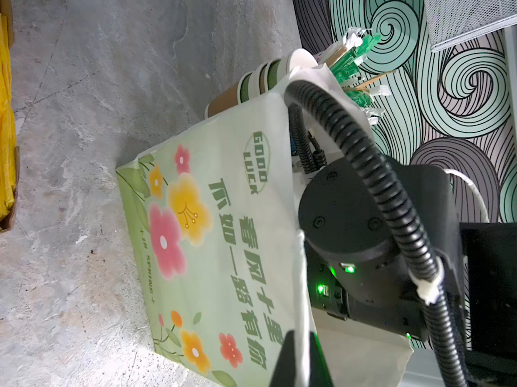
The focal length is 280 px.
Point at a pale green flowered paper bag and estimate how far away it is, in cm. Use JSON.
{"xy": [206, 187], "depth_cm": 18.4}
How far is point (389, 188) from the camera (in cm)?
9.2
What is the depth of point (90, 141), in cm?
30.4
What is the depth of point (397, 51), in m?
0.65
